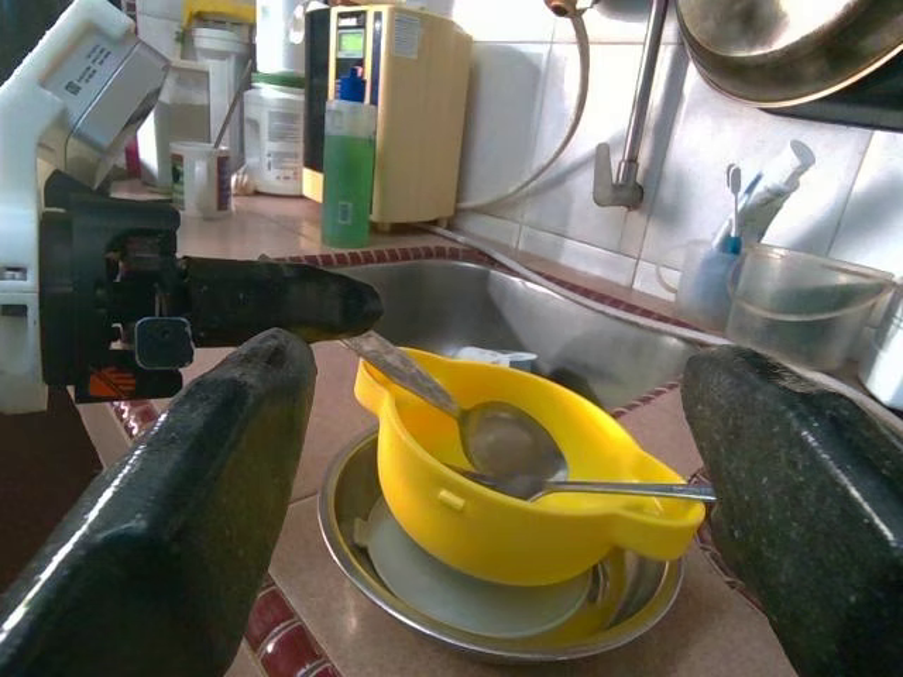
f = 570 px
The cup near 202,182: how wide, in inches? 2.8 inches wide.
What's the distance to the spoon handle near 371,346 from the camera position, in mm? Estimated at 235 millimeters.
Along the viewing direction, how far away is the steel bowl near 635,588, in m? 0.205 meters, roughly.
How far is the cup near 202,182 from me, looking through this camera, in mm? Somewhere near 742 millimeters.
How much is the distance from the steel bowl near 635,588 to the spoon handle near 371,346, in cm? Around 13.6 centimeters.
